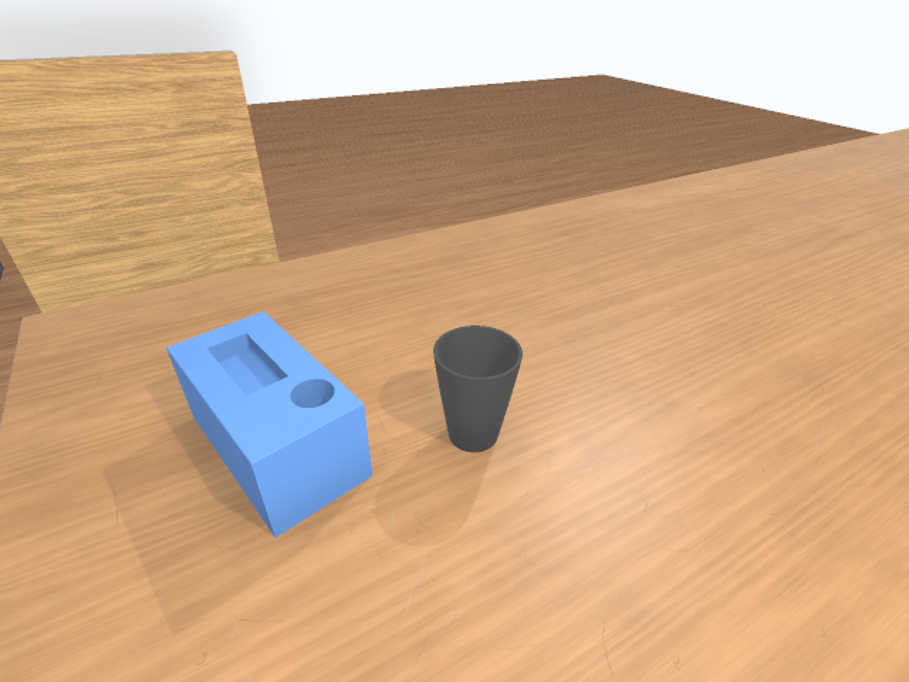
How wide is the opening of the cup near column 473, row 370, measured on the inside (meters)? 0.05
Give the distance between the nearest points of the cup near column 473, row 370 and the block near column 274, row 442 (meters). 0.05
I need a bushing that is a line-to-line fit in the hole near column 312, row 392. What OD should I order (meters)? 0.03
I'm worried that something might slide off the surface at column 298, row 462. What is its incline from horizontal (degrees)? 90
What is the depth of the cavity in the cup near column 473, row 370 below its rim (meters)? 0.07
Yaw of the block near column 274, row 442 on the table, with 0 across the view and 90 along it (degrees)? 48
